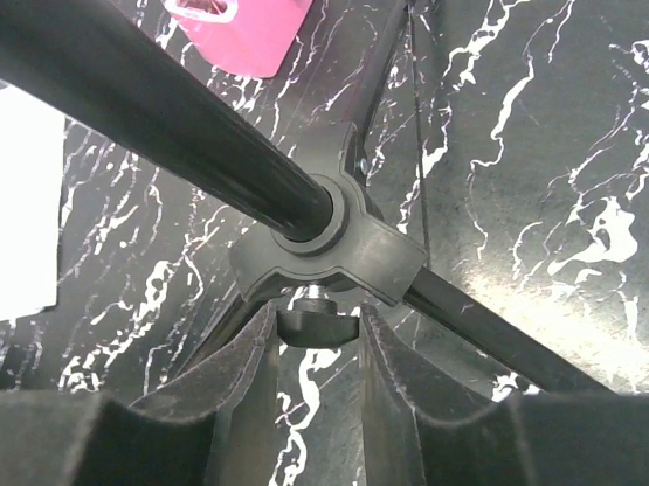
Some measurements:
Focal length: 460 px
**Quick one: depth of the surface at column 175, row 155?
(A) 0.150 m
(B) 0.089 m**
B

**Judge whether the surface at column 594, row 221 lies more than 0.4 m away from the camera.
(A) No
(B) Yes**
A

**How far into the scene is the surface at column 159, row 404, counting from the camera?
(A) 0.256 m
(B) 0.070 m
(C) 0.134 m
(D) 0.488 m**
B

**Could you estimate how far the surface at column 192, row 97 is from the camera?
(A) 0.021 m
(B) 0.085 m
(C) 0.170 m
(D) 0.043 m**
B

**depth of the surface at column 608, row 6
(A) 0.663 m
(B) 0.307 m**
B

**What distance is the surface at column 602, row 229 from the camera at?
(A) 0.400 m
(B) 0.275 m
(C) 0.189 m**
B

